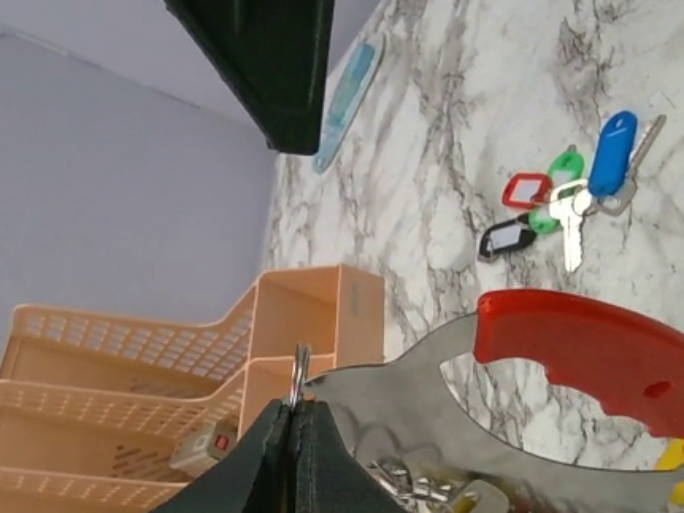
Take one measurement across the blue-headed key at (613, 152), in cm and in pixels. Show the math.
Physical size ≈ 4.7 cm
Endpoints: (602, 196), (624, 112)
Size in the image = √((624 - 602)² + (196 - 112)²) = 87 px
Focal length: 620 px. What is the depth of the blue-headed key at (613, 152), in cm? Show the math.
Depth = focal length × physical size / size in the image = 620 × 4.7 / 87 = 33.5 cm
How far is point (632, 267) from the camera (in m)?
0.299
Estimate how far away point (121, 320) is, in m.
0.621
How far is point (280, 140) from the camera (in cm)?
17.2
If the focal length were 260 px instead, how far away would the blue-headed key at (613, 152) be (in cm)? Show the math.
Depth = focal length × physical size / size in the image = 260 × 4.7 / 87 = 14.0 cm
